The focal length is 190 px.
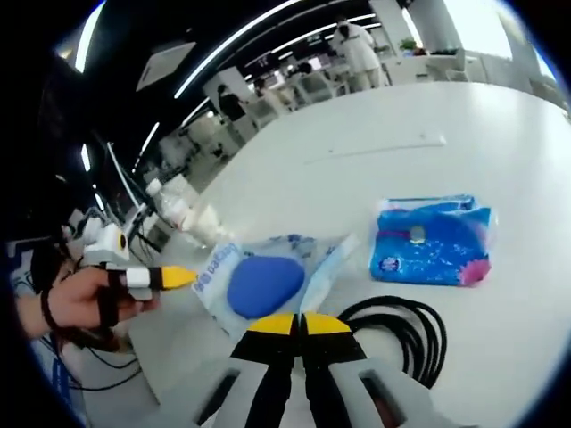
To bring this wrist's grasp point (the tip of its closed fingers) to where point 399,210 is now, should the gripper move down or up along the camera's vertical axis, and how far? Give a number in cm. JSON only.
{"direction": "up", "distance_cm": 6.7}

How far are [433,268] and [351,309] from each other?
8.6 cm

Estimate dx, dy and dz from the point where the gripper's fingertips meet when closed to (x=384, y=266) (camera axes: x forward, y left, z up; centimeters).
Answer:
(3.8, -7.6, 1.4)

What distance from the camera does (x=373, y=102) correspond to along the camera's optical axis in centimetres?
50.2

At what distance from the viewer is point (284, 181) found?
38.6cm

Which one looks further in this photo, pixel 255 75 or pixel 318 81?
pixel 255 75

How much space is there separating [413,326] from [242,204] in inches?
15.14

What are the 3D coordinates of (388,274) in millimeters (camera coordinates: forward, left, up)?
(160, -90, -49)

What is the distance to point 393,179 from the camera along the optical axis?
24.3 cm

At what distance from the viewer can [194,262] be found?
352mm

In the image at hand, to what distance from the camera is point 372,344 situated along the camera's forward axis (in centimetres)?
12.8

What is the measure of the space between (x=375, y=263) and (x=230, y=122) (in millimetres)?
3798

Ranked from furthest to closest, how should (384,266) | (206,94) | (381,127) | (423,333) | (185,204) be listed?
1. (206,94)
2. (381,127)
3. (185,204)
4. (384,266)
5. (423,333)

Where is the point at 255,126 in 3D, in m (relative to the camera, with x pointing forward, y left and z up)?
(2.852, 0.650, 1.640)

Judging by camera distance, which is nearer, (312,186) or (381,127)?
(312,186)

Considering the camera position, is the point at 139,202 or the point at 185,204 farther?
the point at 139,202

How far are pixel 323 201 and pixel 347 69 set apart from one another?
2959mm

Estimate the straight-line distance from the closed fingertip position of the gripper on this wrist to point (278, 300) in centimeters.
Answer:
3.4

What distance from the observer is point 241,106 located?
257.4cm

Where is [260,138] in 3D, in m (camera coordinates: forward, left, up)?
(0.780, 0.149, 0.379)

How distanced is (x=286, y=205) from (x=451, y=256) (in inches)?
10.16

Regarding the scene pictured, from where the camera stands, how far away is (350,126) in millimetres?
436

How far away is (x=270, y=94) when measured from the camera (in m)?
2.124

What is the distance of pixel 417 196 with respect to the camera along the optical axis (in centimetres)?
20.3

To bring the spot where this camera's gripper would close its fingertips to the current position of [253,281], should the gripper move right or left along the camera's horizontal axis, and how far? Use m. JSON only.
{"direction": "left", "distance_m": 0.053}

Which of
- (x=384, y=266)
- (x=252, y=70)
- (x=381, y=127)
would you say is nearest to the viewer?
(x=384, y=266)

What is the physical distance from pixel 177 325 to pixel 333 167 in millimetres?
404
